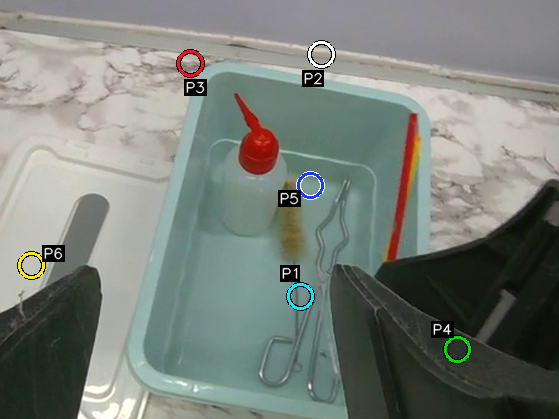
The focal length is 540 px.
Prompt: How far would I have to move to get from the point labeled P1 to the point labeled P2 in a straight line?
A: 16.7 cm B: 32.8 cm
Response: B

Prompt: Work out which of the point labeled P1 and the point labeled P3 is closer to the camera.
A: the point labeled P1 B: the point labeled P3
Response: A

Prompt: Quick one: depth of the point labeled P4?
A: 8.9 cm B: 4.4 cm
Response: A

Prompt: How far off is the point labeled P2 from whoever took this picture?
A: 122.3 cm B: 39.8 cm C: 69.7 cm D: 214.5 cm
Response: C

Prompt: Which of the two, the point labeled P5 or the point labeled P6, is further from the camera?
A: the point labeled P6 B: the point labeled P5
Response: B

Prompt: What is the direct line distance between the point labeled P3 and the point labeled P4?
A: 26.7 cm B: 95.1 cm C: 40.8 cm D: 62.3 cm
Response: D

